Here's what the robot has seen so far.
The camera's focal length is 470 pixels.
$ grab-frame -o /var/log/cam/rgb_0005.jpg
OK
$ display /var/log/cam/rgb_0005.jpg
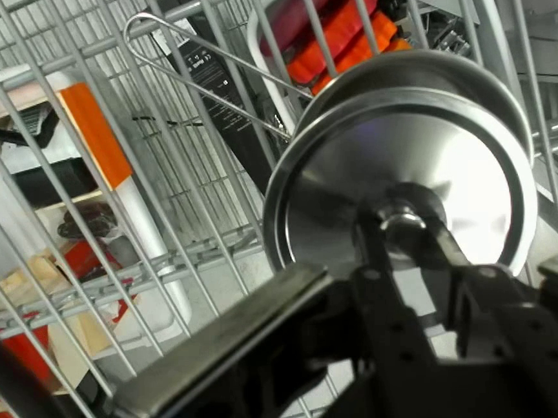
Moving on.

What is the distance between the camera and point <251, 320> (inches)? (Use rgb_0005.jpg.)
4.2 inches
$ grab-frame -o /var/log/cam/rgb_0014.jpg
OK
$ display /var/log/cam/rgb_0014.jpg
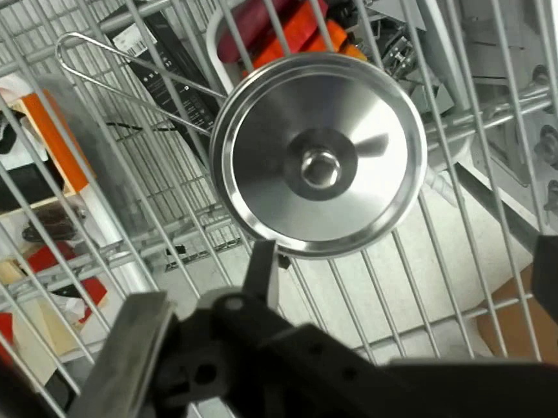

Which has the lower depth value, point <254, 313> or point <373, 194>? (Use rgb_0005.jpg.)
Point <254, 313>
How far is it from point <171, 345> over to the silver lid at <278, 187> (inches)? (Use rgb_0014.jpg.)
5.2 inches
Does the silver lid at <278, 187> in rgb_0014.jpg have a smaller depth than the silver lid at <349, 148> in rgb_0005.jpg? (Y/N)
N
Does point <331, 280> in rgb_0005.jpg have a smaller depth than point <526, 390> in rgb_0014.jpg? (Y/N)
N
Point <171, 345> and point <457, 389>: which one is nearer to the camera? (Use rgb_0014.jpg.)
Point <457, 389>
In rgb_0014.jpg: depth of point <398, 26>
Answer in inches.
25.9 inches
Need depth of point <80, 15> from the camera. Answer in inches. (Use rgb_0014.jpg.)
33.6 inches
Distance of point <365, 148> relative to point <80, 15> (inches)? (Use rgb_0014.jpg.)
31.4 inches
